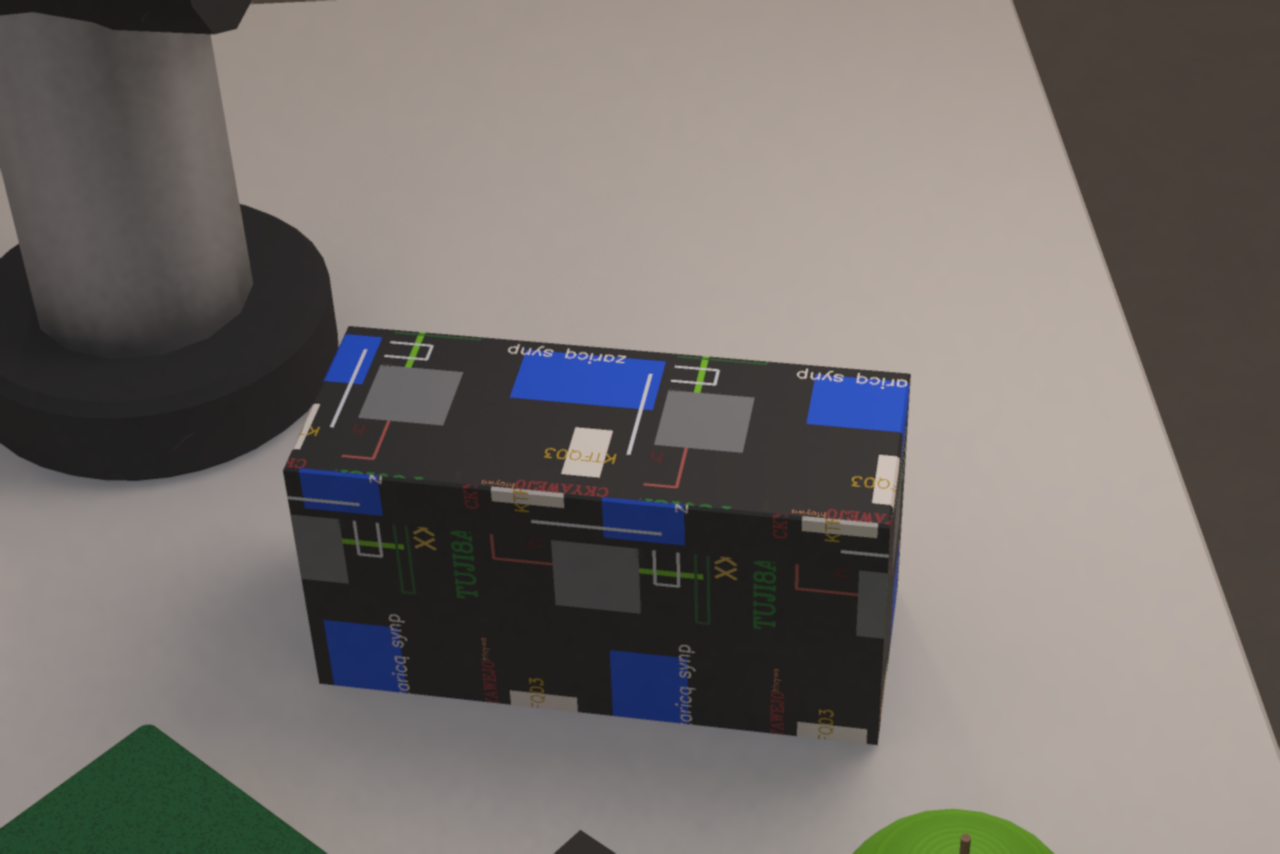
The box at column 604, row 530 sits 62.8 cm from the camera.
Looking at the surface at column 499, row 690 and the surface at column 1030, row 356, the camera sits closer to the surface at column 499, row 690.
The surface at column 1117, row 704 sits 67.5 cm from the camera.
